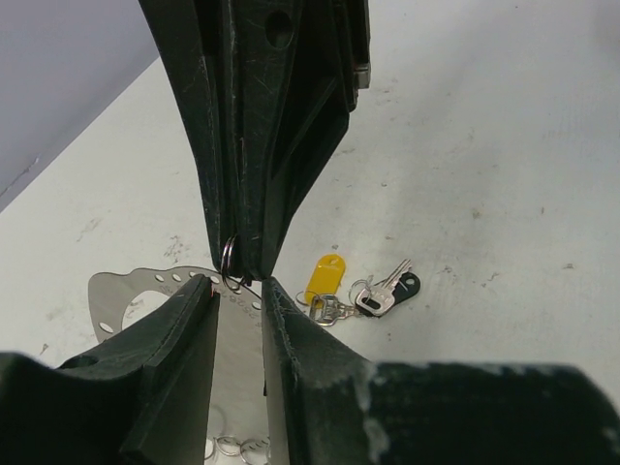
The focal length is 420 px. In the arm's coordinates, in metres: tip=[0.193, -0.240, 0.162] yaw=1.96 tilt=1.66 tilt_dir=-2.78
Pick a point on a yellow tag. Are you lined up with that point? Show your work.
Yellow tag: pixel (329, 268)
Going straight down, the gripper lands at: (327, 435)
Offset right in the picture: about 0.018 m
Offset up in the picture: about 0.123 m
Picture right, in the arm's axes = (cos(yaw), sin(yaw)) = (cos(1.96), sin(1.96)) = (-0.379, 0.925)
Picture up, in the arm's axes = (-sin(yaw), cos(yaw)) = (-0.925, -0.379)
Move = offset right * picture right + offset up * picture up = 0.018 * (-0.379, 0.925) + 0.123 * (-0.925, -0.379) = (-0.121, -0.030) m
Goal = tip + move = (0.193, -0.240) + (-0.121, -0.030) = (0.072, -0.270) m
Distance to move = sqrt((-0.121)^2 + (-0.030)^2) = 0.125 m
Lined up (within 0.02 m)? 0.125 >= 0.02, so no
